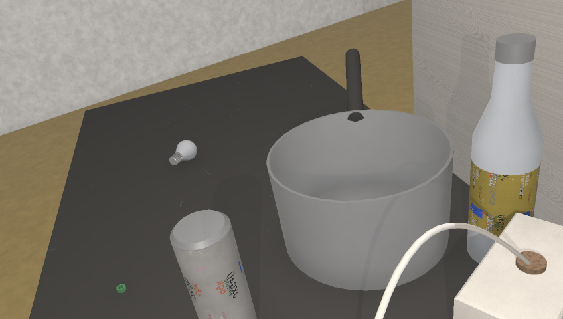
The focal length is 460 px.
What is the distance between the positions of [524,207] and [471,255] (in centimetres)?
8.5

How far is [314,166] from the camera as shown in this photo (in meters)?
0.60

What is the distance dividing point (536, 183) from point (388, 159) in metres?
0.20

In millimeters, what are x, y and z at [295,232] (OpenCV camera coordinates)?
(14, 77, 482)

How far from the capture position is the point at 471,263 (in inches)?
18.98

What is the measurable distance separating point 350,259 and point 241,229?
0.615 ft

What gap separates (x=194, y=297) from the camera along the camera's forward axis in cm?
40.4

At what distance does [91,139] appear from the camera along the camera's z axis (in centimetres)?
94.0

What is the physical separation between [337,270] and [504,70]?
0.803ft

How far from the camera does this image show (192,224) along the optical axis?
0.39 meters

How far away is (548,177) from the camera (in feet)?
3.01

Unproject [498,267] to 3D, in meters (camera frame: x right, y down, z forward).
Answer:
(0.173, 0.086, 0.364)

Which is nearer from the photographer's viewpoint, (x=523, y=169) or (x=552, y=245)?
(x=552, y=245)

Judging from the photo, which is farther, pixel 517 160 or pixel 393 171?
pixel 393 171

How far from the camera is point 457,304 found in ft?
1.14

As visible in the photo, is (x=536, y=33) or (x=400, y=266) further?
(x=536, y=33)

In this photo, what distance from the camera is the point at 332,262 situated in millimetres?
465
